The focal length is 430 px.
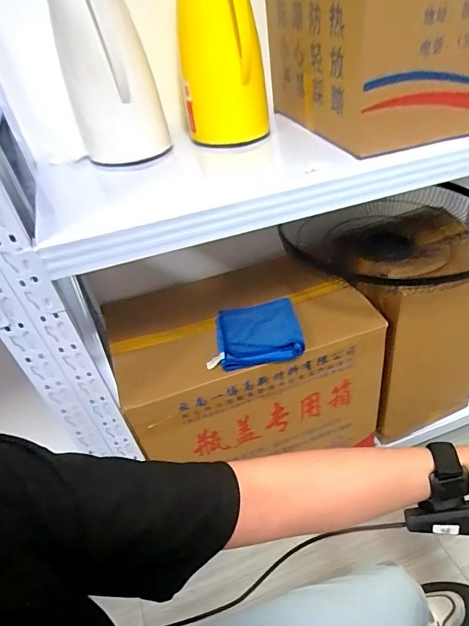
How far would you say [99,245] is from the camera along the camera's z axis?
27.03 inches

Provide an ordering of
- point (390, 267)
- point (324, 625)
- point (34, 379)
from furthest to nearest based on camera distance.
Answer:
1. point (390, 267)
2. point (34, 379)
3. point (324, 625)

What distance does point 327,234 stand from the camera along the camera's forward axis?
3.956 feet

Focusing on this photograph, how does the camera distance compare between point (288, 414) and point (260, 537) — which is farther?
point (288, 414)

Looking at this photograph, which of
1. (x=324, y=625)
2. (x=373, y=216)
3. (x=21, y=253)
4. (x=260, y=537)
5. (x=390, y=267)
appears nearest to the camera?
(x=260, y=537)

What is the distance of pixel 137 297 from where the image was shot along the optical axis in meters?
1.228

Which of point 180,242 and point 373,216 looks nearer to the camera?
point 180,242

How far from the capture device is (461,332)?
1.053 metres

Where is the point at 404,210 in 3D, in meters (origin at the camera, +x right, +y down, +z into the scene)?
(0.468, -0.264, 1.208)

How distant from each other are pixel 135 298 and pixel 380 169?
0.719 m

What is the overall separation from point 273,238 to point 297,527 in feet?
2.945

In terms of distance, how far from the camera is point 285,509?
354 mm

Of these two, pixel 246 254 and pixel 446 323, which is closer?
pixel 446 323

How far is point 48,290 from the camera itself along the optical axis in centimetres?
69.9

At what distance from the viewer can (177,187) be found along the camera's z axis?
1001 millimetres

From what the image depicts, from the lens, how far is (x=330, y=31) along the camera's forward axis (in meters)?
0.760

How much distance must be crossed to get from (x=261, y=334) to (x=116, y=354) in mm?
333

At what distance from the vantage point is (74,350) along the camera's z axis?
75.9 cm

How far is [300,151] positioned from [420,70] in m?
0.273

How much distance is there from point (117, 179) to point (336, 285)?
1.706 ft

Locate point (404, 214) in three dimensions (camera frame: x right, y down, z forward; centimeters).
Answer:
(47.0, -25.5, 121.3)

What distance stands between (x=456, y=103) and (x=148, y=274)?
0.784m

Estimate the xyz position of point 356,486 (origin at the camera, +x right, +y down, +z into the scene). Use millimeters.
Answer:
(111, 157, 356)
